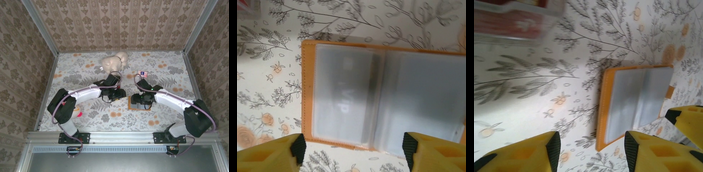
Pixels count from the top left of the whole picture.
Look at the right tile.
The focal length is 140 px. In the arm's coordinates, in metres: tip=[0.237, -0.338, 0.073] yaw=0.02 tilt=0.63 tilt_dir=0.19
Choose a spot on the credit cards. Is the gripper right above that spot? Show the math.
Credit cards: pixel (510, 21)
Spot straight below the gripper: (557, 105)
Offset right in the picture ≈ -0.031 m
Offset up in the picture ≈ 0.073 m
Picture right, in the arm's axes = (cos(yaw), sin(yaw)) = (cos(0.02), sin(0.02)) = (1.000, 0.020)
Picture up, in the arm's axes = (-sin(yaw), cos(yaw)) = (-0.020, 1.000)
Move = offset right × picture right + offset up × picture up = -0.031 × (1.000, 0.020) + 0.073 × (-0.020, 1.000) = (-0.032, 0.072) m
Target = tip + move = (0.237, -0.338) + (-0.032, 0.072) = (0.205, -0.266) m
Length of the move = √((-0.032)² + 0.072²) = 0.079 m
Lined up (within 0.02 m)? 0.079 ≥ 0.02, so no
